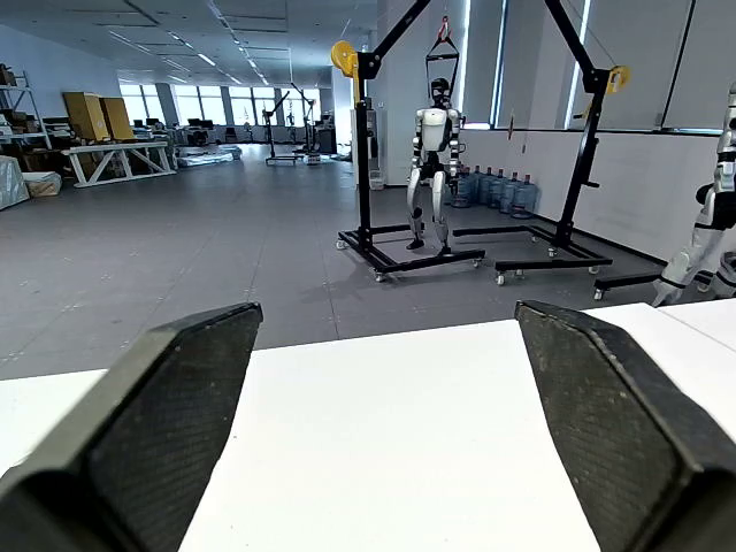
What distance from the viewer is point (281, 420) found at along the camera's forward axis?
0.313m

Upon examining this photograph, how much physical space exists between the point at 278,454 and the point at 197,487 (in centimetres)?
23.4

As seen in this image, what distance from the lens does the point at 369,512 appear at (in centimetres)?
23.9

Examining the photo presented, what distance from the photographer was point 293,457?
0.278 metres

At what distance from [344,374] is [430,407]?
9.8cm

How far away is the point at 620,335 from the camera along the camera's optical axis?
0.228ft

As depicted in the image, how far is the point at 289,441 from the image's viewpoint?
29.2 cm

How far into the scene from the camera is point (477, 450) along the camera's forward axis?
28.5 centimetres

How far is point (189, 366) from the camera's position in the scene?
0.226ft

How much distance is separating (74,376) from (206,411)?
0.412 m

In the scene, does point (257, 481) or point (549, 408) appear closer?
point (549, 408)

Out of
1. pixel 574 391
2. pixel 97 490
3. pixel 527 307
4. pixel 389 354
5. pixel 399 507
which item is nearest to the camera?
pixel 97 490

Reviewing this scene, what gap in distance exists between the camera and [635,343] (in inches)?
2.67

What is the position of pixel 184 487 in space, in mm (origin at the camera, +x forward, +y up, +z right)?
(66, -37, -38)

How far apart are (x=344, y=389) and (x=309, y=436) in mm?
63

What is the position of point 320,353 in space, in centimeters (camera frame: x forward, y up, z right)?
(40.2, -7.1, -7.2)

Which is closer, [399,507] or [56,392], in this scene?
[399,507]

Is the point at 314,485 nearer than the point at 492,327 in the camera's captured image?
Yes

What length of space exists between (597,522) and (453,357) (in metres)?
0.336

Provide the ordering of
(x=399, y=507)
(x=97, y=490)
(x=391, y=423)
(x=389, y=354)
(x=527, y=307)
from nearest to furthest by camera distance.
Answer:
(x=97, y=490), (x=527, y=307), (x=399, y=507), (x=391, y=423), (x=389, y=354)

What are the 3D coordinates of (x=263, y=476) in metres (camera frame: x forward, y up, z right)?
(0.264, -0.139, -0.089)

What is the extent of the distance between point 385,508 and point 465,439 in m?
0.088

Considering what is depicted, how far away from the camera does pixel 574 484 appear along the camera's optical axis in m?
0.073
